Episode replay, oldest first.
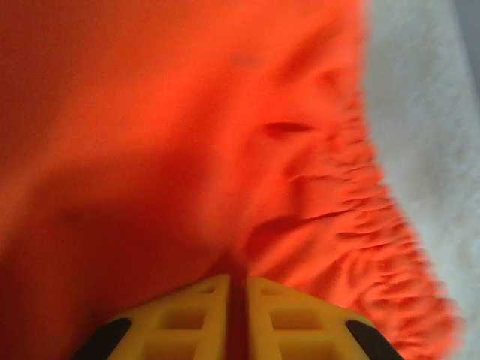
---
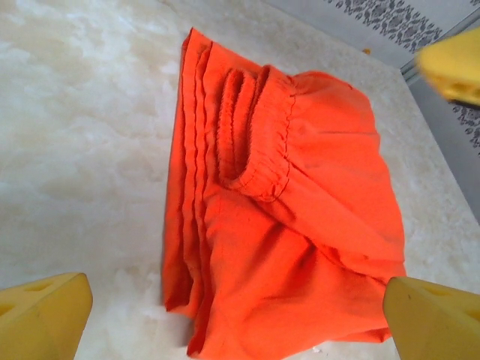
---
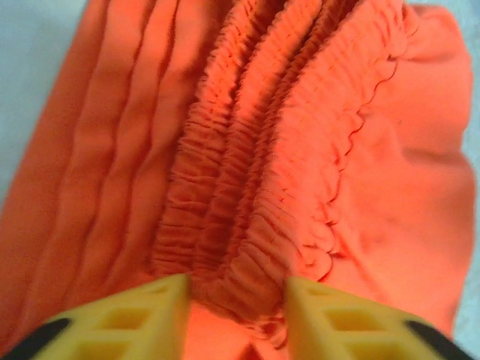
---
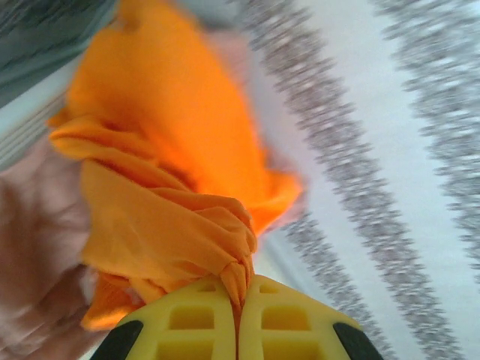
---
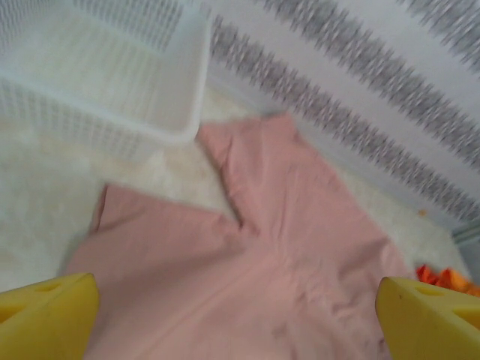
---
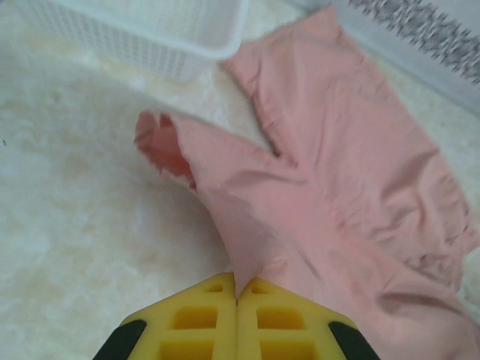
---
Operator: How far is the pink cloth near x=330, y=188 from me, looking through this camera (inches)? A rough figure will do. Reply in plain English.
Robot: Its depth is about 17 inches.
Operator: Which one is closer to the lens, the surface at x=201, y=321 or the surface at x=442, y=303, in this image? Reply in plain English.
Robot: Closer: the surface at x=201, y=321
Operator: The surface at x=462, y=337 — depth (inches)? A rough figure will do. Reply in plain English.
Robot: Looks like 16 inches.
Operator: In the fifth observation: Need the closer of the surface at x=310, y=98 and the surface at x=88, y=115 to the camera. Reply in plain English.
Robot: I'd say the surface at x=88, y=115.
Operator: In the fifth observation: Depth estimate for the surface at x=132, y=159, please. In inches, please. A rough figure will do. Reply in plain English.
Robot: Estimated at 15 inches.
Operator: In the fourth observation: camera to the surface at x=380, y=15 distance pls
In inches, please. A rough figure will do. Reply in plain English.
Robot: About 11 inches from the camera.
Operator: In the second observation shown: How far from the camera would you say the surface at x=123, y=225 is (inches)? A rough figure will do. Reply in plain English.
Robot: Close to 9 inches.
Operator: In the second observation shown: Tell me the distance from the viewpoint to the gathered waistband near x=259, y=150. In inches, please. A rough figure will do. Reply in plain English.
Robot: Looks like 10 inches.
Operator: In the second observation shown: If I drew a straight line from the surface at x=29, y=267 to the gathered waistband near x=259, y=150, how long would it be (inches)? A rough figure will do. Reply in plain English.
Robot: It comes to 7 inches.
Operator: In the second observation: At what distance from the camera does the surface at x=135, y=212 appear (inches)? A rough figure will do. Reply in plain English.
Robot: Estimated at 9 inches.
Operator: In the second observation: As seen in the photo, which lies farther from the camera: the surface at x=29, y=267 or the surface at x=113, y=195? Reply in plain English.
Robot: The surface at x=113, y=195 is more distant.
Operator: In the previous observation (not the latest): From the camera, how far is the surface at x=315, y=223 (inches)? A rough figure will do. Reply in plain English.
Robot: I'd estimate 21 inches.
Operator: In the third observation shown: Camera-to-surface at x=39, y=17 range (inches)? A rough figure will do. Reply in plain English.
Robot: About 3 inches.
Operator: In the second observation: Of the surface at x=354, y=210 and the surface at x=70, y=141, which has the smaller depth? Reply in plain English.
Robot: That would be the surface at x=70, y=141.
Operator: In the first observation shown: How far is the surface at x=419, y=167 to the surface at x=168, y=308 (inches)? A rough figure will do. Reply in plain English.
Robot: It's about 8 inches.
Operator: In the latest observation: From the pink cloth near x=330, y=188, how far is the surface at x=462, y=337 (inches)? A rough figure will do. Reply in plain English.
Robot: It comes to 11 inches.
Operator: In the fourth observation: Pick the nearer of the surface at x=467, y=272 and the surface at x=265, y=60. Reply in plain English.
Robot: It looks like the surface at x=265, y=60 is nearer.
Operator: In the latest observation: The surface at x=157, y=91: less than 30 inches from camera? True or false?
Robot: True.
